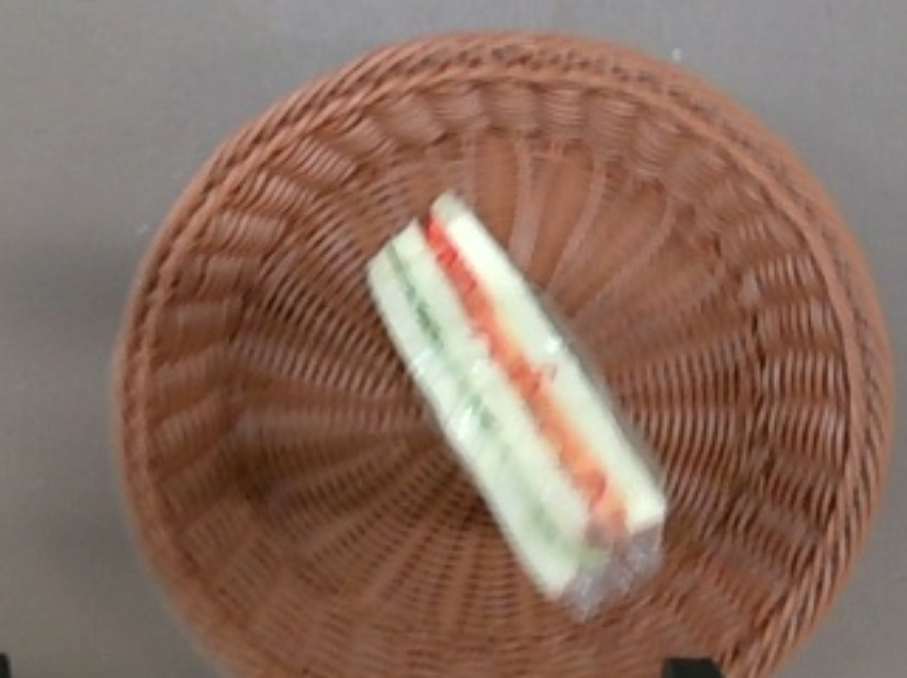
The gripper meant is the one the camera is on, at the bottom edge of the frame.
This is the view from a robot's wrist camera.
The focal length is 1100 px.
How far do I need to slide sideways to line up with the round reddish-brown wicker basket seen at (255, 577) in millimeters? Just the number. Positive means right.
-56
How much reach is still needed along the approach axis to get level with the sandwich seen at (521, 408) in millimeters? Just the number.
202
Would you need to slide right to line up with the sandwich seen at (521, 408)? Write 1 for yes and 0 for no.
1
Would moving the gripper 640 millimeters in its pointing direction leave it still before the round reddish-brown wicker basket seen at (255, 577)? Write 1 for yes and 0 for no.
0
